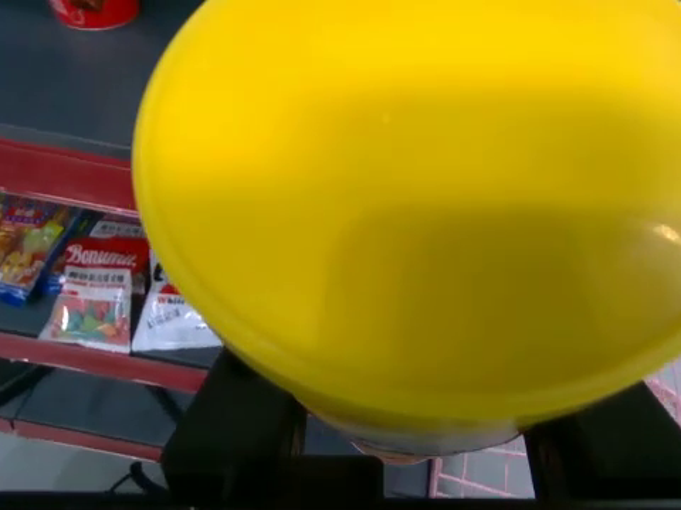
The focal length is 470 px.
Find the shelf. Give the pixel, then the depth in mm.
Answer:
(0, 149), 328 mm

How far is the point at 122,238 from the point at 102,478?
2.002 ft

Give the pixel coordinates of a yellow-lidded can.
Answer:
(454, 199)

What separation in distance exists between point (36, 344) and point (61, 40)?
0.461 metres

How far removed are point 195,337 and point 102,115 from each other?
1.309 feet

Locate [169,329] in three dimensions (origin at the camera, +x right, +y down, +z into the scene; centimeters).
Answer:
(-24.1, 10.6, 67.6)

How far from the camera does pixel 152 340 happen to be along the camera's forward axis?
67.5 centimetres

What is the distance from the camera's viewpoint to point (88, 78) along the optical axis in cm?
36.8

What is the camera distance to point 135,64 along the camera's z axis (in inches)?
15.00

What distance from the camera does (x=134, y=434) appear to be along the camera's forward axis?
3.231ft

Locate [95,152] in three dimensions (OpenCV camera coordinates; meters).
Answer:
(-0.163, -0.069, 0.322)

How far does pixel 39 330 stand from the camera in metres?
0.684

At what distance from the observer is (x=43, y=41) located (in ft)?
1.296

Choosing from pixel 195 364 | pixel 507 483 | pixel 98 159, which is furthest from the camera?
pixel 507 483

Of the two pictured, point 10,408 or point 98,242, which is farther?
point 10,408

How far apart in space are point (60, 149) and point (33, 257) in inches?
19.01

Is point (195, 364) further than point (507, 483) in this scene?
No

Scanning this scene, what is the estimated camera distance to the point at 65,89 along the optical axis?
1.177 ft

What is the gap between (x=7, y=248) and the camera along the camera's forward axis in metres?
0.722
